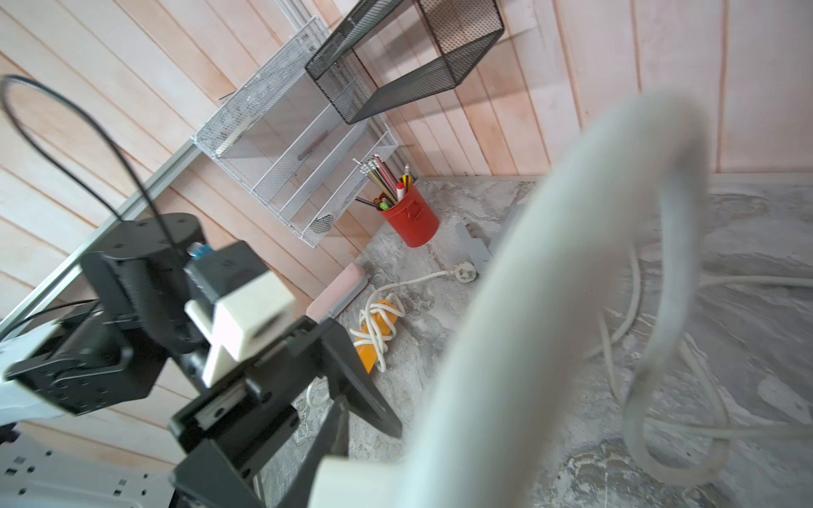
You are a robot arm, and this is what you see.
- The red pencil cup at pixel (410, 217) wider than 10 centimeters? Return JSON.
- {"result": false}
- camera frame: the location of the red pencil cup at pixel (410, 217) relative to the pink case at pixel (348, 284), as left/right, up/down, forward/back distances? Report lengths in centimeters. Count right and up and forward as positive. Return JSON.
- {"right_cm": 14.0, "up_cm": 13.8, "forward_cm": -7.1}
